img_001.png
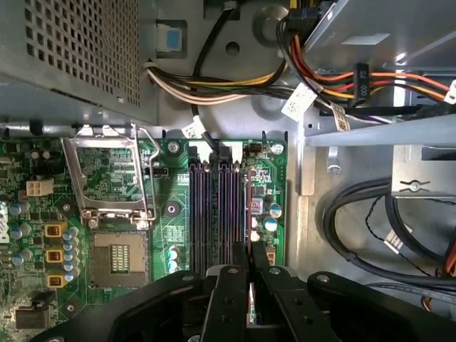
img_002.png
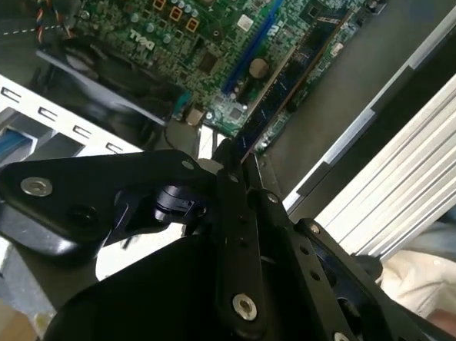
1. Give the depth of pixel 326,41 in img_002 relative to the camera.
5.1 inches
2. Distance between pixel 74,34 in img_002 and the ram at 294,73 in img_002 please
9.7 inches
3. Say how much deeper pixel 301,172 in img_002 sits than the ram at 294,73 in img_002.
5.6 inches
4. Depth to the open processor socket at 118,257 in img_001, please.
7.9 inches
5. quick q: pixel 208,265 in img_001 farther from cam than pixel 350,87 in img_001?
yes
